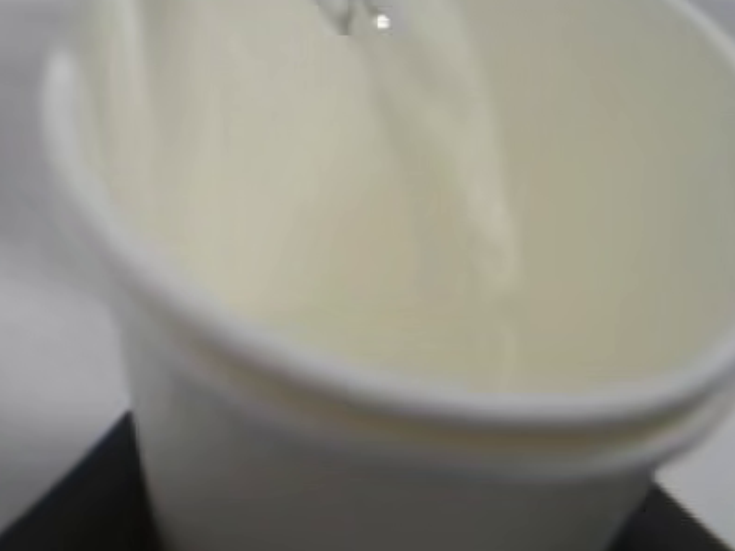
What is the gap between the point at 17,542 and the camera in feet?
0.283

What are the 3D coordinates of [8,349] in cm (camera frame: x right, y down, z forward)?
(-7.1, 1.4, 18.1)

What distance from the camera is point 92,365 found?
179 mm

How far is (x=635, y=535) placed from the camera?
92mm

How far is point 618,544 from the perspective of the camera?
0.093 metres

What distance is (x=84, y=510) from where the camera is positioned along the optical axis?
0.092 metres

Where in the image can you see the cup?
(386, 544)

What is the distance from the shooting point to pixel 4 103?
0.251 metres

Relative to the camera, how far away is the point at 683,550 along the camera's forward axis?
89mm

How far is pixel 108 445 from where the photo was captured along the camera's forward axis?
0.346 ft

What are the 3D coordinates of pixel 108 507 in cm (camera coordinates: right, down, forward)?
(-2.6, 2.3, 9.3)
